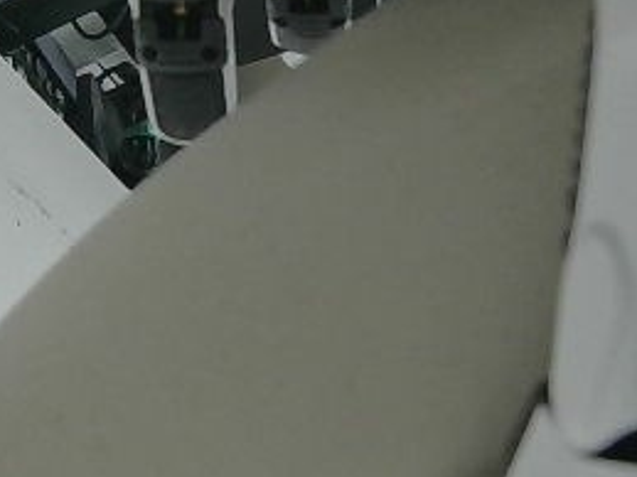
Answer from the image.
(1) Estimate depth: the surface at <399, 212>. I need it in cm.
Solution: Approximately 11.1 centimetres.
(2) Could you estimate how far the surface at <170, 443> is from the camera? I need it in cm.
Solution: Approximately 12.6 centimetres.
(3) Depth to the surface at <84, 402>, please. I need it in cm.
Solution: Approximately 12.8 centimetres.
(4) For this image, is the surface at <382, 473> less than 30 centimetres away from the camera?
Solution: Yes.
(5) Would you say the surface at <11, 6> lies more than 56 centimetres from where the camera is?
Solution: Yes.
